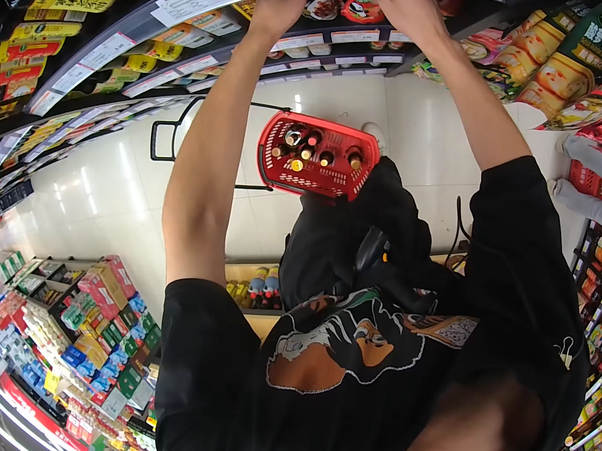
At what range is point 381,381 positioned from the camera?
197 millimetres

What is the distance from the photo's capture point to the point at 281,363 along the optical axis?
0.244 m

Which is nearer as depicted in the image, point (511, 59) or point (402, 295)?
point (511, 59)

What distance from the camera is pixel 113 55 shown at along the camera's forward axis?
0.763ft

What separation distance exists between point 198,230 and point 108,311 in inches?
79.46

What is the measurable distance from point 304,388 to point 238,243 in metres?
1.465

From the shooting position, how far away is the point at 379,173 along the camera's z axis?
2.640 feet

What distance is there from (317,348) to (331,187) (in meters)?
0.947

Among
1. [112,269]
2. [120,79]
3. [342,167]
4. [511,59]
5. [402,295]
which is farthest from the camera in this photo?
[112,269]

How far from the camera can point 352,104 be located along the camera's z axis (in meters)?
1.154

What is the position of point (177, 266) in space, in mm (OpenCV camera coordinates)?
(-120, 40, 235)

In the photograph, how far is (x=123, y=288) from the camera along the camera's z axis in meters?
1.688

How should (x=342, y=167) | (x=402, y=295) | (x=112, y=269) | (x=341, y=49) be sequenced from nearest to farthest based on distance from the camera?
(x=402, y=295) → (x=341, y=49) → (x=342, y=167) → (x=112, y=269)

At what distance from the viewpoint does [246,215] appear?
4.911 ft

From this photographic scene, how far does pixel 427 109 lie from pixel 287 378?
1.349m

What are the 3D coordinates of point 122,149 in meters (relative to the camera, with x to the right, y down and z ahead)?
(-2.801, -1.187, 3.321)

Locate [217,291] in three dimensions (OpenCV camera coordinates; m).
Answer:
(-0.080, 0.062, 0.238)

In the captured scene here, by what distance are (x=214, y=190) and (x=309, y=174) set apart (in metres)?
0.930

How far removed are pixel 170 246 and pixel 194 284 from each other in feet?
0.159

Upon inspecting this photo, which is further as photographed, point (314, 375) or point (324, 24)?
point (324, 24)

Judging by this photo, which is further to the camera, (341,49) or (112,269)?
(112,269)

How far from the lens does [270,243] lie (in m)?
1.588

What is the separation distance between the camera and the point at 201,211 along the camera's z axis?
260mm
